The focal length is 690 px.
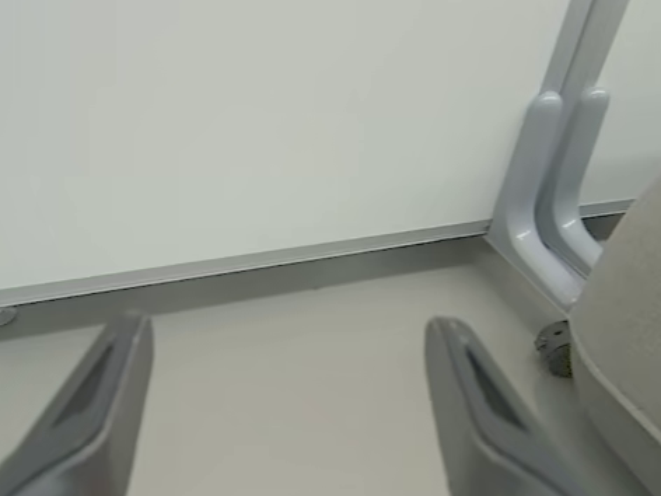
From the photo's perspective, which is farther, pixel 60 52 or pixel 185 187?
pixel 185 187

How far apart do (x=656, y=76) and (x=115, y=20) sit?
0.611 m

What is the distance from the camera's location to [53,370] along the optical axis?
0.639 m

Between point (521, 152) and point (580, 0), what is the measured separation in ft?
0.518

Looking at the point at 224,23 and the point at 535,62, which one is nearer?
the point at 224,23

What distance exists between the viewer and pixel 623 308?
0.555 m

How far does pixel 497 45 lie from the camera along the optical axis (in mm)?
691

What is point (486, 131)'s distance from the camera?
0.750 meters

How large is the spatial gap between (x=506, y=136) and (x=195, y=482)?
0.484 meters

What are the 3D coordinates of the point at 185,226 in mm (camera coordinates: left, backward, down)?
(138, -655, -21)

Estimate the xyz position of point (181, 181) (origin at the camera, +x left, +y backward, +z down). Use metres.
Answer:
(0.135, -0.624, -0.061)

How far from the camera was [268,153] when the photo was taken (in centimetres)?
64.8

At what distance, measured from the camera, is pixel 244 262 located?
2.328 feet

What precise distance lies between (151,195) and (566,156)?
47.6 cm

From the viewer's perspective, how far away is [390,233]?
2.547 ft

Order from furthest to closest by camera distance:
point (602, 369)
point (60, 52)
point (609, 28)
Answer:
point (609, 28) > point (602, 369) > point (60, 52)

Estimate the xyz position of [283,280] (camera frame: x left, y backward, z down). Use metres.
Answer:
(0.054, -0.806, 0.039)

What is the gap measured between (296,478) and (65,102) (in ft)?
1.207

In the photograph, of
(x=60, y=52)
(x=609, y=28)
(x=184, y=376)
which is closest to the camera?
(x=60, y=52)

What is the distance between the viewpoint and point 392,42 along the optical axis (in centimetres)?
63.9

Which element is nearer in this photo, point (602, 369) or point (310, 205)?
point (602, 369)

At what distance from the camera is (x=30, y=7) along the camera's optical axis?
488 millimetres

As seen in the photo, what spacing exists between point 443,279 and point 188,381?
349mm
